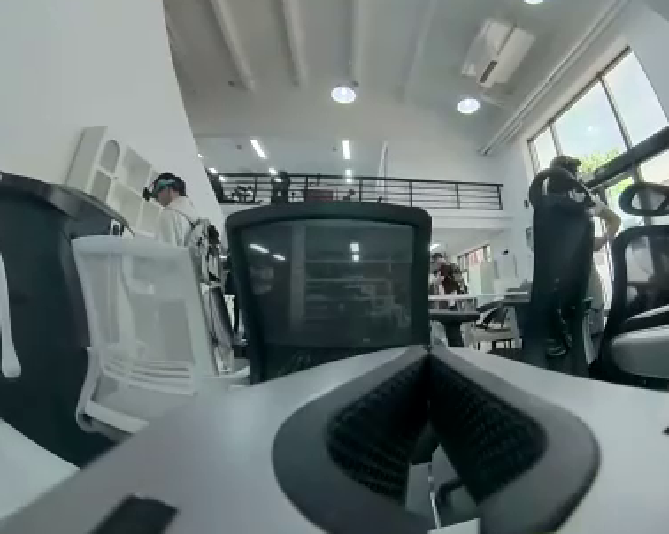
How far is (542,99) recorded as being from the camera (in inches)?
132.56

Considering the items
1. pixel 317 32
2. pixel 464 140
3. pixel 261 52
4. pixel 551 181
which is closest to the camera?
pixel 551 181

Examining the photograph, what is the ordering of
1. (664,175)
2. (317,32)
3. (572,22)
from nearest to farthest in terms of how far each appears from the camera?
(664,175) → (572,22) → (317,32)

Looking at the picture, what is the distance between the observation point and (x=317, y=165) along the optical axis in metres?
6.318

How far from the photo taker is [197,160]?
3.594 meters

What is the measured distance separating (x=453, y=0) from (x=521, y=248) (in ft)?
16.948

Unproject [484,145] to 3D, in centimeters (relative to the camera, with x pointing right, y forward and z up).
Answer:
(348.7, 525.9, 289.3)

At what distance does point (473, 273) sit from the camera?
20.535ft

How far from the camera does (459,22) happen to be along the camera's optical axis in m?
3.089

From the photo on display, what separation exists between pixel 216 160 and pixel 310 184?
2.600 m

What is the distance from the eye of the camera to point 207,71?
210.47 inches

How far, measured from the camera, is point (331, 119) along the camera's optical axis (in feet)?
19.164

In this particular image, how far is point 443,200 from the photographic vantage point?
5546 millimetres

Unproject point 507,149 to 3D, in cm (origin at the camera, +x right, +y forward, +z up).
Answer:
(397.6, 498.0, 274.4)

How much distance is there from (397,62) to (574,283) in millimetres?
5805

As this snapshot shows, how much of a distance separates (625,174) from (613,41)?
7.187ft

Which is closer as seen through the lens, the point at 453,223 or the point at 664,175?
the point at 664,175

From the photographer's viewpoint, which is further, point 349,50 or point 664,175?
point 349,50

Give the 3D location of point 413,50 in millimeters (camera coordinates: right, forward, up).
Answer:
(1299, 4071, 4283)

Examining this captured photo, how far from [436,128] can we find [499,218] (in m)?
2.733

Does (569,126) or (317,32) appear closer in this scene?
(569,126)

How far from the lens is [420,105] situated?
17.756 feet

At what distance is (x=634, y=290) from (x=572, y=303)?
310mm
